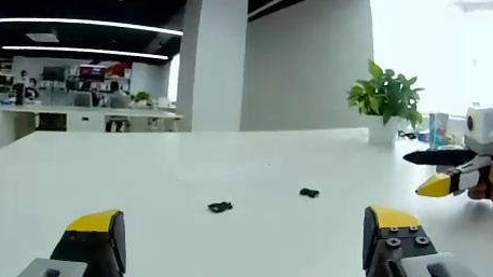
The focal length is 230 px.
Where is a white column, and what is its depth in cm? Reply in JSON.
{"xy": [215, 19], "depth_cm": 278.0}
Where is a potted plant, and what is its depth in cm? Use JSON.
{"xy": [387, 97], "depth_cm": 79.7}
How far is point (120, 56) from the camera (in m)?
5.120
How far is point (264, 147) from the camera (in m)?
0.774
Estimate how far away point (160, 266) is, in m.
0.154
